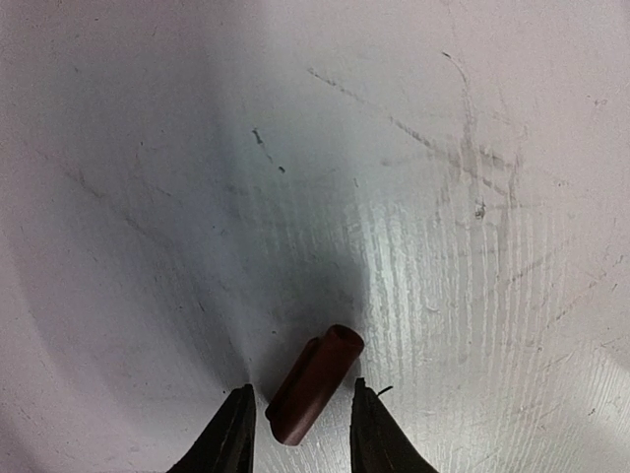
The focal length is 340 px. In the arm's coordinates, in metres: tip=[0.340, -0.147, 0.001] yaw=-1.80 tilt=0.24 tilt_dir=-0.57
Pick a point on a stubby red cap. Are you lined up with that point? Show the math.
Stubby red cap: at (325, 362)
Going straight down, the gripper lands at: (308, 401)
Offset right in the picture ≈ 0.004 m
Offset up in the picture ≈ 0.017 m
Picture right, in the arm's axes = (cos(yaw), sin(yaw)) = (cos(-1.80), sin(-1.80)) = (-0.227, -0.974)
Picture up, in the arm's axes = (-sin(yaw), cos(yaw)) = (0.974, -0.227)
Move = offset right * picture right + offset up * picture up = 0.004 * (-0.227, -0.974) + 0.017 * (0.974, -0.227) = (0.016, -0.008) m
Goal = tip + move = (0.340, -0.147) + (0.016, -0.008) = (0.356, -0.155) m
Length of the move = sqrt(0.016^2 + (-0.008)^2) = 0.018 m
Lined up (within 0.02 m)? 0.018 < 0.02, so yes
